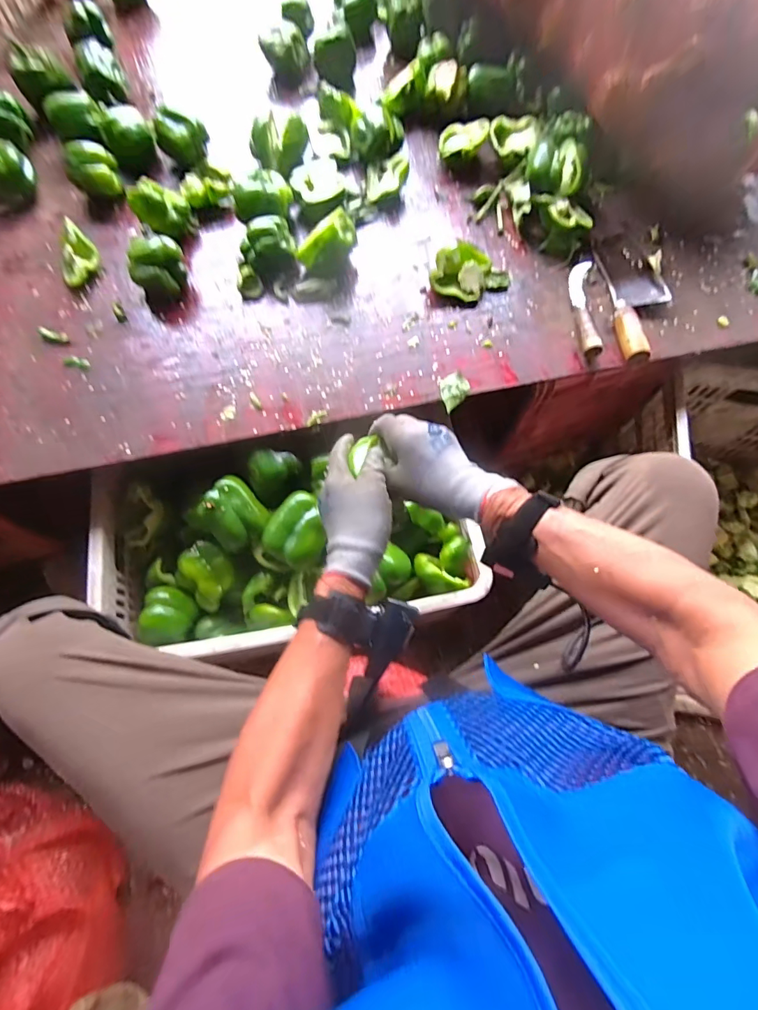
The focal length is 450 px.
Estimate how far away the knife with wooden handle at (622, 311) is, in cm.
66.2
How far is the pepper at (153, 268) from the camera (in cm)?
64.1
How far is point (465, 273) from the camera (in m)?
0.64
